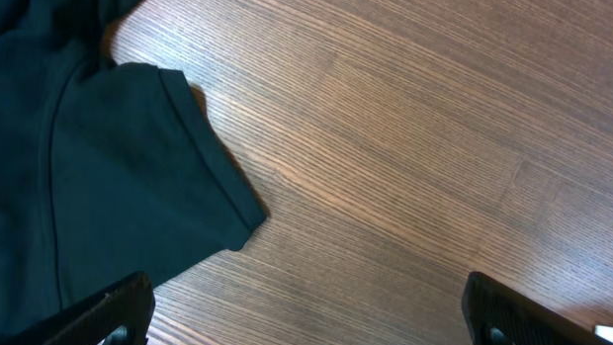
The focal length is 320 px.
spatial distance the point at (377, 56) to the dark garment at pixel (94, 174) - 21.1cm
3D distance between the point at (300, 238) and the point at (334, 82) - 11.6cm
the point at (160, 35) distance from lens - 22.5cm
